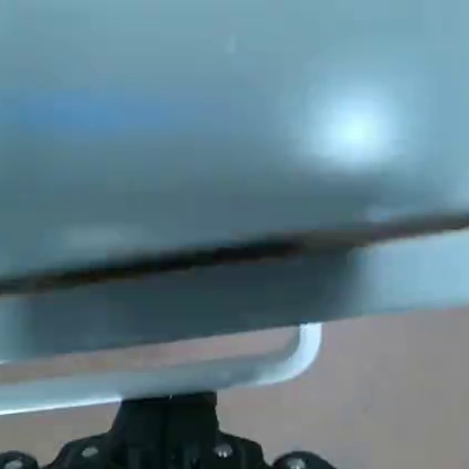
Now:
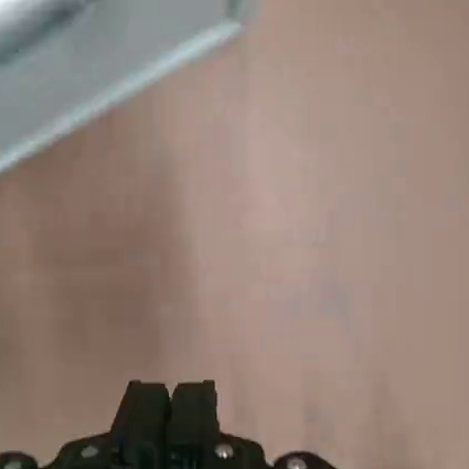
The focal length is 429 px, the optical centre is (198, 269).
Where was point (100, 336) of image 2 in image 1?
[106, 420]
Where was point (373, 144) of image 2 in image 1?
[438, 341]
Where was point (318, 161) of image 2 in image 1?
[378, 338]
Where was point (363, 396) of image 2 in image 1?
out of view
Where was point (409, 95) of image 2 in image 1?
out of view
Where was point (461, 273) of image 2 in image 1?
out of view
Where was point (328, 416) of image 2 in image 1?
out of view
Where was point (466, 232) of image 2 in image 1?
out of view
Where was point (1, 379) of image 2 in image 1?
out of view
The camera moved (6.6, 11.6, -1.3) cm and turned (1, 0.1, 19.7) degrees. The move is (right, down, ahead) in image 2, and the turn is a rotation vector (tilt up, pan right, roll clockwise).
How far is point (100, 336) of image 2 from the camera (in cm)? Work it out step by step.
Same point in image 1: (106, 420)
Lens distortion: small
Corrected for the turn = (106, 420) rotated by (-1, -0.1, -19.7) degrees = (163, 451)
Parallax in y = 451 - 336 = 115 px
Pixels from centre = 451 - 269 = 182 px
Depth = (focal length * move down - pixels from centre * move ahead) / parallax = (429 * 11.6 - 182 * (-1.3)) / 115 = (4976.4 - (-236.6)) / 115 = 5213 / 115 = 45.3 cm
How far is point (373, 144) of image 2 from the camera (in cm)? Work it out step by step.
Same point in image 1: (438, 341)
Lens distortion: small
Corrected for the turn = (438, 341) rotated by (-1, -0.1, -19.7) degrees = (449, 263)
Parallax in y = 263 - 144 = 119 px
Pixels from centre = 263 - 269 = -6 px
Depth = (focal length * move down - pixels from centre * move ahead) / parallax = (429 * 11.6 - (-6) * (-1.3)) / 119 = (4976.4 - 7.8) / 119 = 4968.6 / 119 = 41.8 cm
